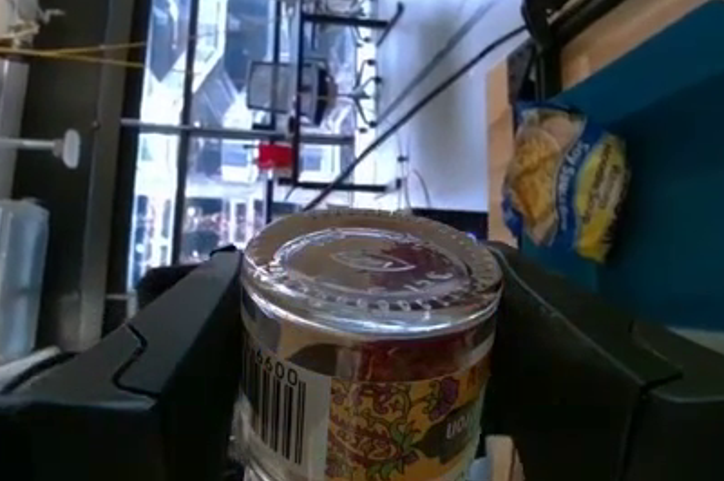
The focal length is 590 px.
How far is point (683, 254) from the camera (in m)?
0.429
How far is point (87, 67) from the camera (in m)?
4.572
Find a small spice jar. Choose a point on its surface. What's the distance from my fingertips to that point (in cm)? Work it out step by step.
Where the fingertips would meet: pixel (374, 279), depth ≈ 10.9 cm
Small spice jar: pixel (370, 282), depth ≈ 9.1 cm
Forward = object depth - fingertip depth = 9.1 - 10.9 = -1.8 cm
Right of the fingertips ≈ -0.2 cm
Down from the fingertips ≈ -0.3 cm
Distance = sqrt(forward^2 + right^2 + down^2) = sqrt((-1.8)^2 + (-0.2)^2 + (-0.3)^2) = 1.8 cm
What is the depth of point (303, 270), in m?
0.092
